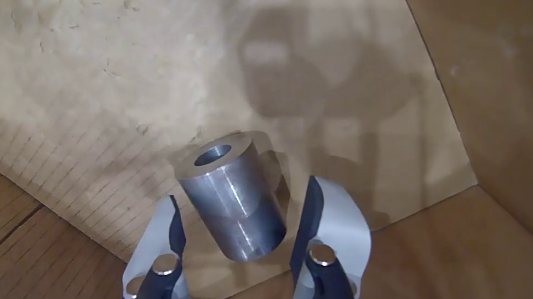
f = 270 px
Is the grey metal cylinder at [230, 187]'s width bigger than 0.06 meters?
No
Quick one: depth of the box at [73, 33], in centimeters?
Around 11 centimeters
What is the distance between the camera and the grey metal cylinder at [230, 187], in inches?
Around 4 inches
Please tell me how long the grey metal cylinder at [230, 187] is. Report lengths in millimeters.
Around 59 millimeters
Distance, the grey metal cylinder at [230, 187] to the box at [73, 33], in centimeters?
Around 10 centimeters
